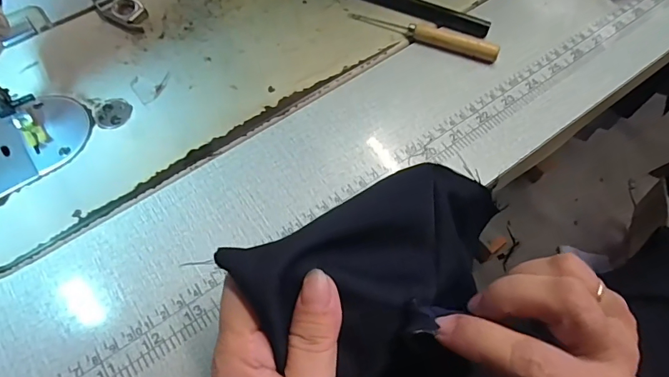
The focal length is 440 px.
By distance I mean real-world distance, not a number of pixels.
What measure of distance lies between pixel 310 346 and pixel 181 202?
0.501 ft

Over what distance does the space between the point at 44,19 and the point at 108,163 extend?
6.09 inches

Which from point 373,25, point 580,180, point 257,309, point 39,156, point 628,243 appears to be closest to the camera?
point 257,309

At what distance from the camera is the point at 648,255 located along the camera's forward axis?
0.664 m

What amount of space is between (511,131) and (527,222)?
0.858 meters

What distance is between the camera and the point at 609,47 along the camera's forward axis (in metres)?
0.511

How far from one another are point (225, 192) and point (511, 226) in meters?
0.938

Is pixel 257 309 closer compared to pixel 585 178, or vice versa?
pixel 257 309

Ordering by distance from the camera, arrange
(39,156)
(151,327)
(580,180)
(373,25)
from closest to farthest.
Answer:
1. (151,327)
2. (39,156)
3. (373,25)
4. (580,180)

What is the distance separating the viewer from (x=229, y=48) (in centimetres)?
34.6

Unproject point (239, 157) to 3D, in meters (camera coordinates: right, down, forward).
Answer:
(-0.063, -0.021, 0.303)

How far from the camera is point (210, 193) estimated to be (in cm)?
29.1

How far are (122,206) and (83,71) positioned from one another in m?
0.120

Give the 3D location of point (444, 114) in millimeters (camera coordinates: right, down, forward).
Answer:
(80, -54, 311)

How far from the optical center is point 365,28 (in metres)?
0.349

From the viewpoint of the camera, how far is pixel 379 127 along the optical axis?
12.12 inches

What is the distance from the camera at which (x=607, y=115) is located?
0.705 metres

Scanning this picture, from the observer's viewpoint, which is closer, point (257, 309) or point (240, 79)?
point (257, 309)

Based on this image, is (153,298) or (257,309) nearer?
(257,309)

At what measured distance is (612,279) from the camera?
2.355ft

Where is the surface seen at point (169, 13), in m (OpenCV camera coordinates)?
(-0.130, -0.139, 0.363)

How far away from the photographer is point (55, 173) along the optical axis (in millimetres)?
303
